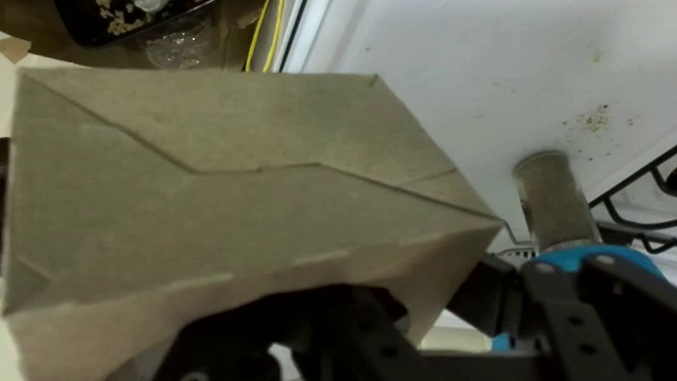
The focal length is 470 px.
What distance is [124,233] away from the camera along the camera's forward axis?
0.099 meters

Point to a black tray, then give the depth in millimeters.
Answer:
(65, 2), 428 millimeters

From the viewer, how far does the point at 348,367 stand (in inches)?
3.58

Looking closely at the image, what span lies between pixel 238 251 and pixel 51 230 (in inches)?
1.49

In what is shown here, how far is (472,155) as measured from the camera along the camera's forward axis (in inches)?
13.80

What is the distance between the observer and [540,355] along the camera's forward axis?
0.098 metres

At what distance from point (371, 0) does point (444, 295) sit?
0.544 feet

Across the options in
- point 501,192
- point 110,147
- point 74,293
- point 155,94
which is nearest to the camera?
point 74,293

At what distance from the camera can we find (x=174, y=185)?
4.40 inches

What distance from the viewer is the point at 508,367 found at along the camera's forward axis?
0.308 ft

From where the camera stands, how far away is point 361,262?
11.3 cm

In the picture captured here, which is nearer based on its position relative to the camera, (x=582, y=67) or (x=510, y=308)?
(x=510, y=308)

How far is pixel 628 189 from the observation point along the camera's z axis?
455 millimetres

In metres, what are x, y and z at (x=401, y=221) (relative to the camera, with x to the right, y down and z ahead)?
(0.016, 0.008, 0.120)

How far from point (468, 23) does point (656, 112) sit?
0.522ft

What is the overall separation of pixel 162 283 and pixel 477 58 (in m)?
0.238

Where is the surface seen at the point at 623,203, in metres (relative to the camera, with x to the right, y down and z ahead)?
(0.282, 0.013, 0.473)

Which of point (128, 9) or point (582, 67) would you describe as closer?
point (582, 67)
